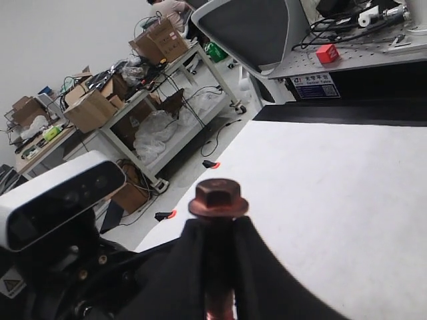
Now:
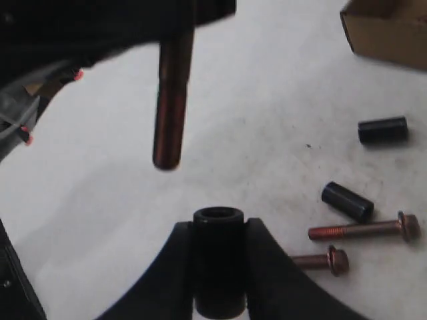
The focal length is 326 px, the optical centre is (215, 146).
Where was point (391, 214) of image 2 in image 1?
out of view
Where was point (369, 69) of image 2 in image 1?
out of view
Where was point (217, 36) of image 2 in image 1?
[304, 200]
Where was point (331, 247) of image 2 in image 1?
out of view
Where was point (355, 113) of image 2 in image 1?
out of view
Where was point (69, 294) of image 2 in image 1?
out of view
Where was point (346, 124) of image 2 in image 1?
out of view
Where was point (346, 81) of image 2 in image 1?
out of view
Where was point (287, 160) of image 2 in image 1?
out of view
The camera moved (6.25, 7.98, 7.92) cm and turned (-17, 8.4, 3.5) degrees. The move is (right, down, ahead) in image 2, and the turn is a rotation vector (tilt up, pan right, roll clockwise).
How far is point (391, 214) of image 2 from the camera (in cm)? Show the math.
Match in image 1: out of view, so can't triangulate
Depth ≈ 23.7 cm
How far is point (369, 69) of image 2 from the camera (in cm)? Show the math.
Match in image 1: out of view, so can't triangulate
Depth ≈ 31.1 cm
